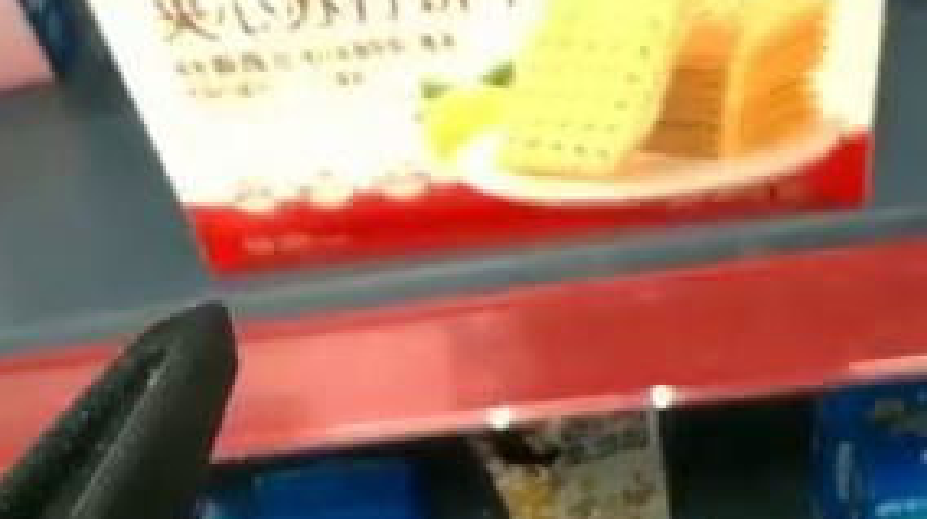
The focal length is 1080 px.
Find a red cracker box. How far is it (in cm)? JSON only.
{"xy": [491, 24], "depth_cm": 26.6}
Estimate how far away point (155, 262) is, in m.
0.337
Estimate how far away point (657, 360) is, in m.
0.314
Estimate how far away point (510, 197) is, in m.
0.306
